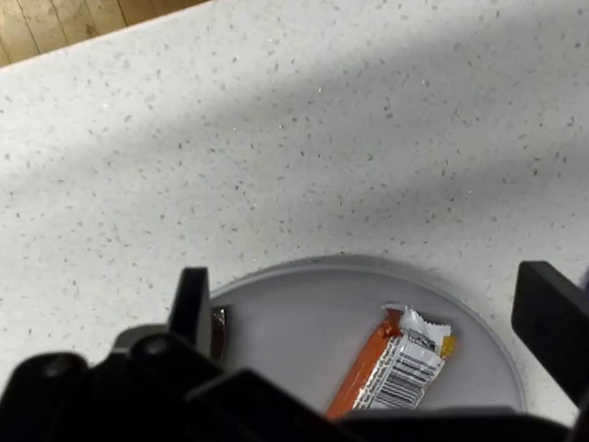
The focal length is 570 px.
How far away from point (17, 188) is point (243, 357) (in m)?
0.156

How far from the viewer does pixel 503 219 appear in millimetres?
330

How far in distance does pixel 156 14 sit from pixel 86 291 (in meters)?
0.902

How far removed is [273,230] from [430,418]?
0.221 m

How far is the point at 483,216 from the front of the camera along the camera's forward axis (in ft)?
1.074

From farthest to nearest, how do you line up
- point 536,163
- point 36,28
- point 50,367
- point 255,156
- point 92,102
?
point 36,28 → point 536,163 → point 255,156 → point 92,102 → point 50,367

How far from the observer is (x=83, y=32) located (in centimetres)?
106.9

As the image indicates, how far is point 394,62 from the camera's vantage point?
29.0 centimetres

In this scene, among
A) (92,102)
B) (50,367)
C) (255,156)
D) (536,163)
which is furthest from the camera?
(536,163)

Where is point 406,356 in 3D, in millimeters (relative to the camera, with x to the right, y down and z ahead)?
(62, 76, 321)

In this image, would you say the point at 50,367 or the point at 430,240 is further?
the point at 430,240

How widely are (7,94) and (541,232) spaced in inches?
11.69

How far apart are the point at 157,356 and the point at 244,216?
20.1 centimetres

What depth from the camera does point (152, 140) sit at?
285mm

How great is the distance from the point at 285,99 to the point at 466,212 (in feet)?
0.398

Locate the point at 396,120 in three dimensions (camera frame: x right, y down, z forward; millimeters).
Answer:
(53, -52, 300)

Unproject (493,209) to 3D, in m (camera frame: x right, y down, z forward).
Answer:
(0.111, -0.006, 0.327)

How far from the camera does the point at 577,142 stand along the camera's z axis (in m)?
0.320

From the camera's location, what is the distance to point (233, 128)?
0.289m

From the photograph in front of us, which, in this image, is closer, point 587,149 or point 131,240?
point 131,240

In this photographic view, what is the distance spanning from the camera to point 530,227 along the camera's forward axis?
1.096 feet

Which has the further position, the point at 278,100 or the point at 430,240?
the point at 430,240

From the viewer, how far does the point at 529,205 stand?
1.079 feet
